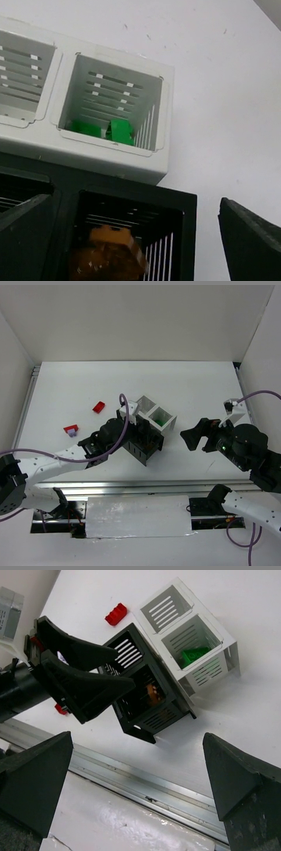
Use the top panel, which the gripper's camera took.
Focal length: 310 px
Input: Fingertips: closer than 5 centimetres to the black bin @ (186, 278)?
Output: No
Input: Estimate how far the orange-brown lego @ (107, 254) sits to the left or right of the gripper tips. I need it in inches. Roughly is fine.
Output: Left by 1 inch
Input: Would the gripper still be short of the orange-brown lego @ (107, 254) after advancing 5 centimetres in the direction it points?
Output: No
